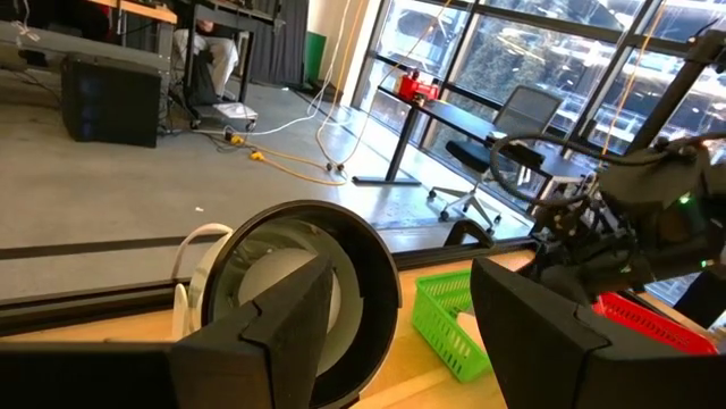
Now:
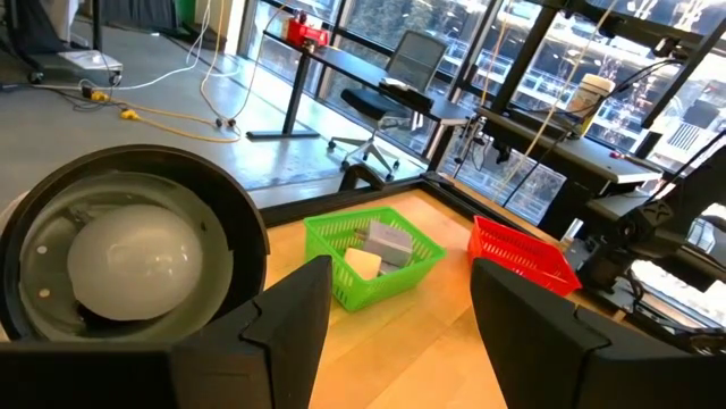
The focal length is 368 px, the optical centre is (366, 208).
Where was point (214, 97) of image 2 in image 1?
[328, 143]
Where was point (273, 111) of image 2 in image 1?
[379, 159]
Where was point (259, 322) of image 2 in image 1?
on the gripper
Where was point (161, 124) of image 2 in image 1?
[281, 165]
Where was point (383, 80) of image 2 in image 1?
[491, 133]
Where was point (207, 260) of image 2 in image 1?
[341, 304]
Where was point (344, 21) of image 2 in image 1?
[453, 76]
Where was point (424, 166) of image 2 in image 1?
[529, 223]
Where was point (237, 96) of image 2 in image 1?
[348, 143]
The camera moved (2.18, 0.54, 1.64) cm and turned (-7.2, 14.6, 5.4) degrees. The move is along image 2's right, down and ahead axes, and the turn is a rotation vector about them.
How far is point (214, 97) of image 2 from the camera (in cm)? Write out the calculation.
Same point in image 1: (328, 143)
Lens distortion: small
Corrected for the turn = (328, 143) rotated by (7.2, -14.6, -5.4) degrees = (216, 97)
Shift in x = 216 - 214 = 2 px, too small to triangulate
Depth ≈ 323.5 cm
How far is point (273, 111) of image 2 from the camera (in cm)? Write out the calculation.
Same point in image 1: (379, 159)
Lens distortion: small
Corrected for the turn = (379, 159) rotated by (7.2, -14.6, -5.4) degrees = (276, 112)
Shift in x = 276 - 273 = 3 px, too small to triangulate
Depth ≈ 345.0 cm
